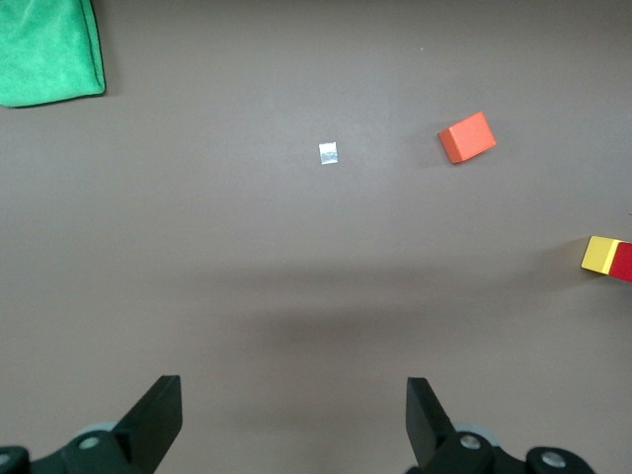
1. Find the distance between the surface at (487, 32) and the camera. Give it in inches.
I'd estimate 21.1 inches.
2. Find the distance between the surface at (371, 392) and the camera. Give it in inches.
I'd estimate 23.9 inches.
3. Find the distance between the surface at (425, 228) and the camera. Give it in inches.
I'd estimate 22.5 inches.
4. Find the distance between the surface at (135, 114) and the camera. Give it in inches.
I'd estimate 22.0 inches.
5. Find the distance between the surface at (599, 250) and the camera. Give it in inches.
I'd estimate 21.6 inches.
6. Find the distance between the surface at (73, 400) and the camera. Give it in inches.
I'd estimate 24.5 inches.
